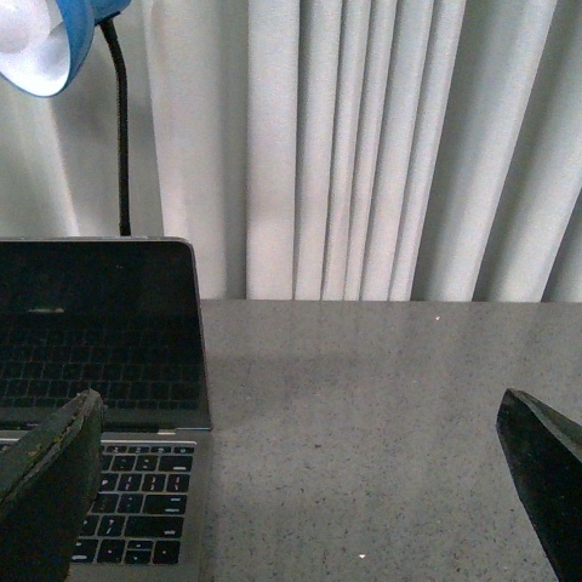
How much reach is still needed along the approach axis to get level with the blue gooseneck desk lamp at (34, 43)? 12.7in
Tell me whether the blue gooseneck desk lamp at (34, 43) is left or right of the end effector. left
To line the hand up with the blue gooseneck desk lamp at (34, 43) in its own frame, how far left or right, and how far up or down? 6.7in left, then 2.2in up
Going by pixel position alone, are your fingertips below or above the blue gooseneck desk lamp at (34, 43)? below
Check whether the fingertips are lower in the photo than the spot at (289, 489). no
